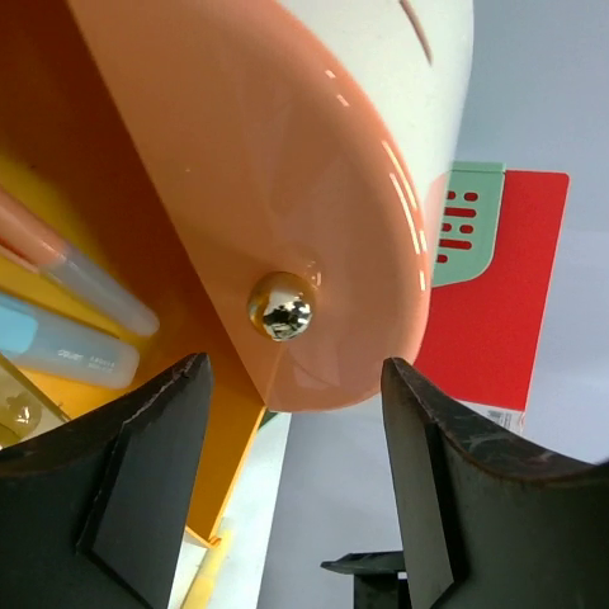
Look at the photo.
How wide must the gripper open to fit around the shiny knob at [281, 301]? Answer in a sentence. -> The width of the shiny knob at [281, 301] is 21 millimeters.
